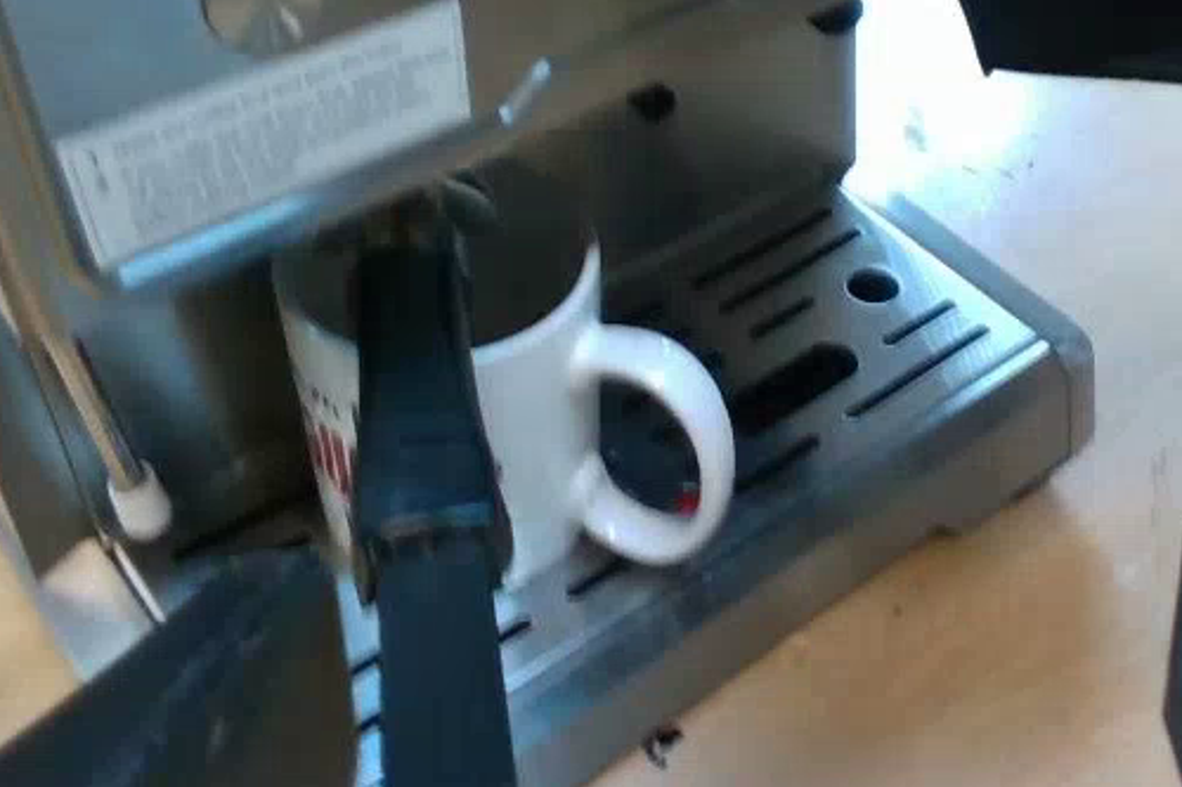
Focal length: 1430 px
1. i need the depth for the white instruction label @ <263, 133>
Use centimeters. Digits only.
23.1
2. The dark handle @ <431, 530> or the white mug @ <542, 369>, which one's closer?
dark handle
